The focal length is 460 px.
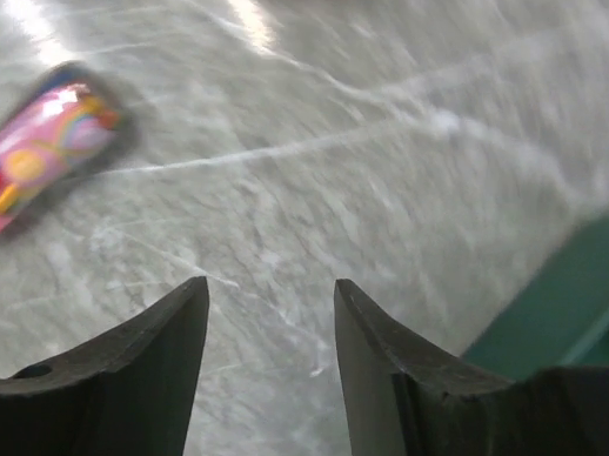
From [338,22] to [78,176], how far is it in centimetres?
18.9

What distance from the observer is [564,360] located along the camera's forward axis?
0.780ft

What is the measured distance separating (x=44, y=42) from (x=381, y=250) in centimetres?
24.8

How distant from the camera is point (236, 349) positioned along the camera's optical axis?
0.317 metres

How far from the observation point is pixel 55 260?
0.979 feet

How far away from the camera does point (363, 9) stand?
0.279 m

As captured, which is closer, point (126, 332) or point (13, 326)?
point (126, 332)

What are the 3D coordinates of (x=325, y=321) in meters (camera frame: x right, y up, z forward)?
(0.014, -0.064, 0.316)

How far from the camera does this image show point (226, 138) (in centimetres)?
28.9

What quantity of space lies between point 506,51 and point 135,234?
260 millimetres

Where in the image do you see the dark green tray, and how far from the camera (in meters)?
(594, 293), 0.253 meters

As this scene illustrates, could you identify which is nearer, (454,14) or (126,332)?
(126,332)

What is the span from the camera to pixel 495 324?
0.315m

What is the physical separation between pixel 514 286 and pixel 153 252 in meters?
0.244

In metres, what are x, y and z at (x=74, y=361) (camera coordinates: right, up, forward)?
(-0.041, -0.024, 0.080)

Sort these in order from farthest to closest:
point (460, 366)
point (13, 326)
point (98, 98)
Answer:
point (13, 326) > point (98, 98) > point (460, 366)

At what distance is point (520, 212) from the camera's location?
30.8 centimetres

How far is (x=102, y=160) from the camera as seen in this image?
0.288 meters
